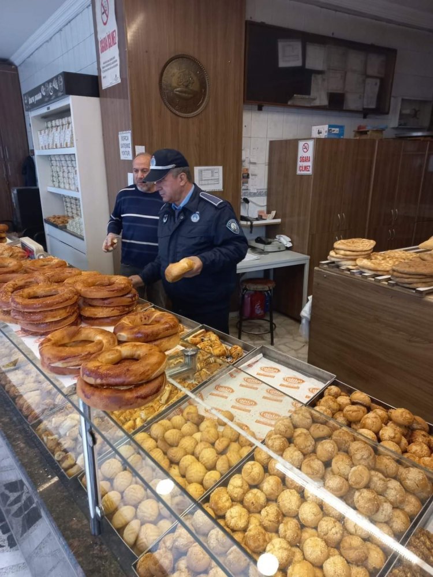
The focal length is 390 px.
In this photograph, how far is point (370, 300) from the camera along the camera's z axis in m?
2.66

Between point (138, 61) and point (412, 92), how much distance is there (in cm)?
450

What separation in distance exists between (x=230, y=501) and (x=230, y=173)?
11.6 feet

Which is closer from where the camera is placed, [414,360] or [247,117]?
[414,360]

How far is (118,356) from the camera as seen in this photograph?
40.0 inches

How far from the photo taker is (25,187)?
5594 mm

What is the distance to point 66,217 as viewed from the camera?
504 cm

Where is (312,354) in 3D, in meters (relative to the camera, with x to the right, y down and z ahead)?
(0.79, 0.55, 3.21)

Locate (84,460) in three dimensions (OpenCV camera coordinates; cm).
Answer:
(-39, 51, 114)

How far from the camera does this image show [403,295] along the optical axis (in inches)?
96.0

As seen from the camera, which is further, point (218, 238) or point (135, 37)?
point (135, 37)

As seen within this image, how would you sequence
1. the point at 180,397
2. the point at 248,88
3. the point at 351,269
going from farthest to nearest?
1. the point at 248,88
2. the point at 351,269
3. the point at 180,397

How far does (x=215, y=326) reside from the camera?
8.74 ft

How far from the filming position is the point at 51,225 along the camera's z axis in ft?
16.7

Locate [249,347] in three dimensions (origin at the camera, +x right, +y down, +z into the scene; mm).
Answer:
(142, 258, 1691)

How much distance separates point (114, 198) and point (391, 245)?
3.73 meters

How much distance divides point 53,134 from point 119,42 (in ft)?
5.13

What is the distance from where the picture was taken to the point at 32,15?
16.1 feet

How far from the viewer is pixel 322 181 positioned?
4438mm

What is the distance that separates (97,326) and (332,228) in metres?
3.87

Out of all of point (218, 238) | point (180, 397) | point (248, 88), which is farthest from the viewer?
point (248, 88)

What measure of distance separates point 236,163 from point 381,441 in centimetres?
341

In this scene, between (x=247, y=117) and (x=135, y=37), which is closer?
(x=135, y=37)
